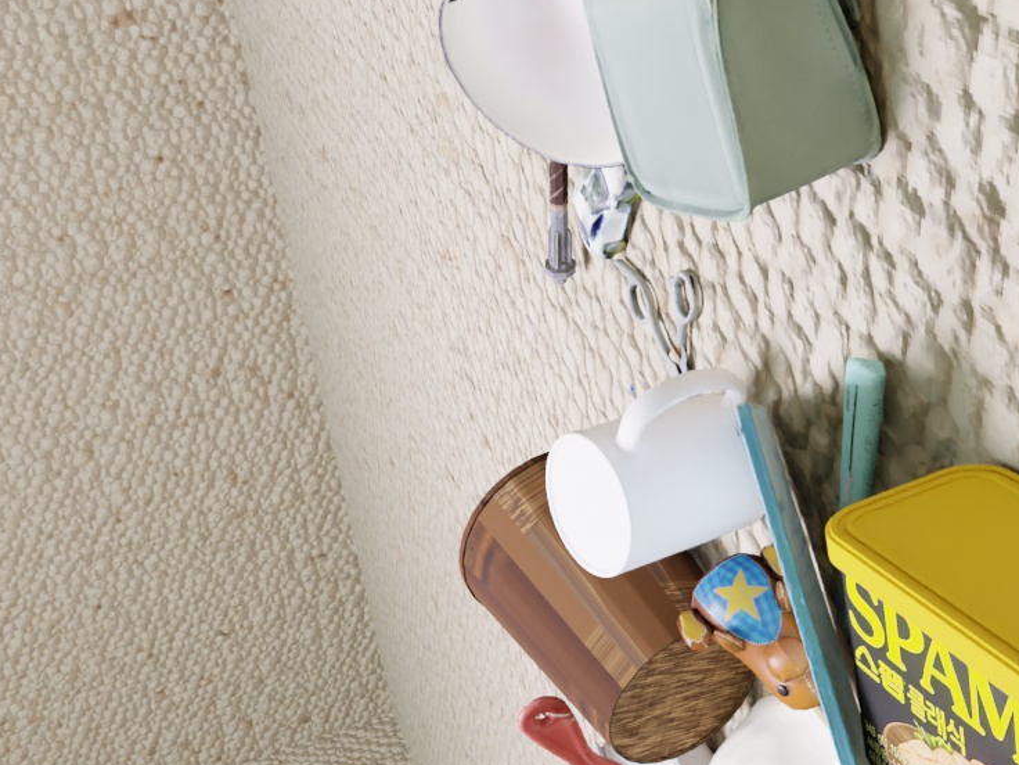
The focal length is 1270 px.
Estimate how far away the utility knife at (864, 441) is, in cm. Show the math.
Edge pixels: (866, 357), (857, 501)
Actual size across the view ≈ 6.4 cm
Size in the image = √((866 - 857)² + (501 - 357)²) = 144 px
Distance from the camera = focal length · actual size / size in the image = 1270 · 6.4 / 144 = 56.4 cm
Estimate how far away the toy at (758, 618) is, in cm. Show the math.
Edge pixels: (744, 553), (792, 709)
Actual size across the view ≈ 8.6 cm
Size in the image = √((792 - 744)² + (709 - 553)²) = 163 px
Distance from the camera = focal length · actual size / size in the image = 1270 · 8.6 / 163 = 67.0 cm
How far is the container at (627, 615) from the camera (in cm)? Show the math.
Edge pixels: (497, 483), (721, 729)
Actual size across the view ≈ 20.4 cm
Size in the image = √((721 - 497)² + (729 - 483)²) = 333 px
Distance from the camera = focal length · actual size / size in the image = 1270 · 20.4 / 333 = 77.8 cm
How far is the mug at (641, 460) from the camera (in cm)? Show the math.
Edge pixels: (549, 511), (743, 438)
Actual size across the view ≈ 10.4 cm
Size in the image = √((743 - 549)² + (511 - 438)²) = 207 px
Distance from the camera = focal length · actual size / size in the image = 1270 · 10.4 / 207 = 63.8 cm
